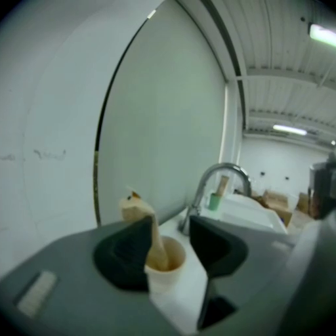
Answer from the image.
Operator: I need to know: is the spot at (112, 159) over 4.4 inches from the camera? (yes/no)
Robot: Yes.
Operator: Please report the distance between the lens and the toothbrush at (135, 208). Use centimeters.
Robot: Approximately 13.0 centimeters.
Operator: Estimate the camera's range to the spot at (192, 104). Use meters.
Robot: Approximately 0.560 meters.
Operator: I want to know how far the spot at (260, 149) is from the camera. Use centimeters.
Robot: Approximately 300.3 centimeters.
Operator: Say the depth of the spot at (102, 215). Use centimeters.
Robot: Approximately 26.6 centimeters.
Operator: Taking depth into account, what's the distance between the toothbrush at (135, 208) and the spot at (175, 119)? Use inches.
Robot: Approximately 17.8 inches.
